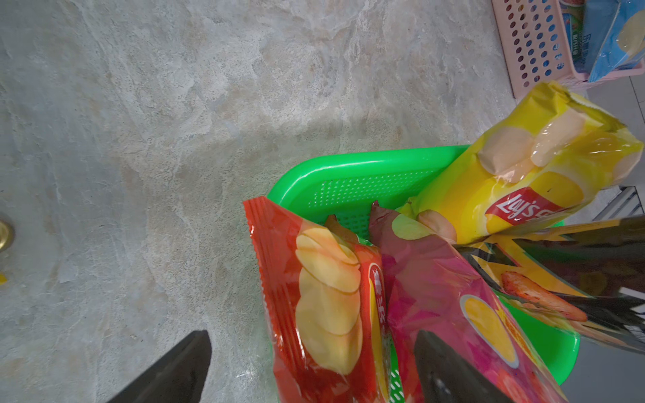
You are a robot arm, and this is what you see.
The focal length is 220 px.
<question>Which vertical way does the arm shift, in its camera's picture, to aim straight at the shiny yellow bag at <561, 150>?
A: down B: up</question>
<answer>B</answer>
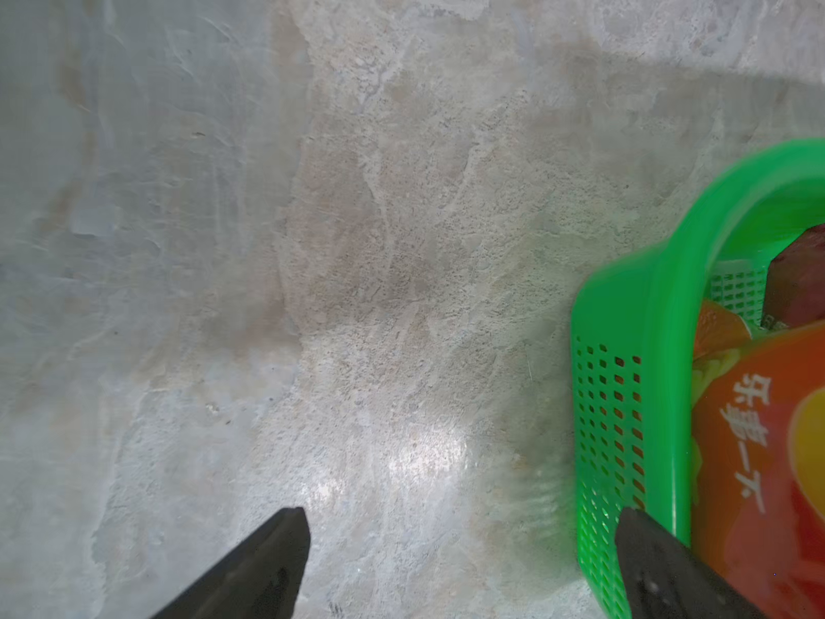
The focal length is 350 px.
<question>Which vertical way does the arm shift, in its camera's picture, to aim straight at the green basket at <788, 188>?
A: down B: up</question>
<answer>B</answer>
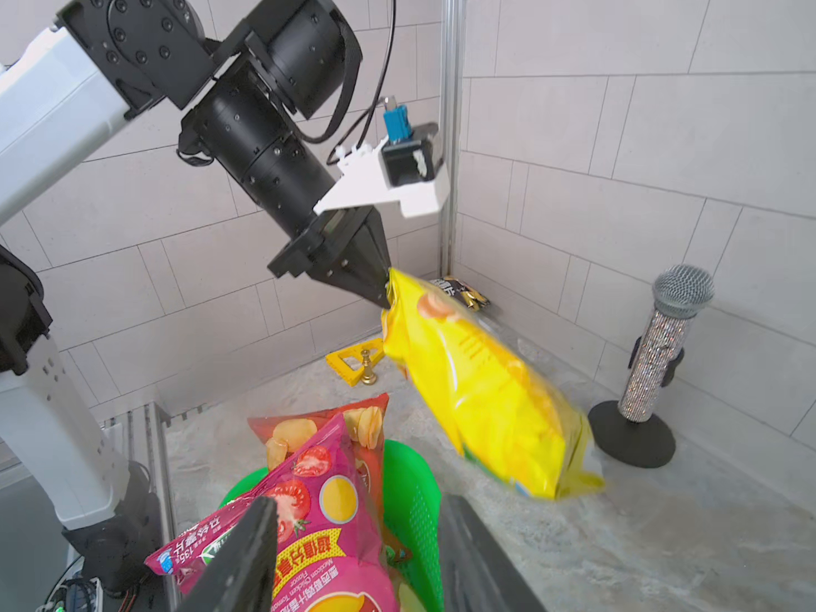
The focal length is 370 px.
<question>Which vertical way does the arm shift, in its camera's picture, to aim straight at the magenta bag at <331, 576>?
A: up B: down</question>
<answer>B</answer>
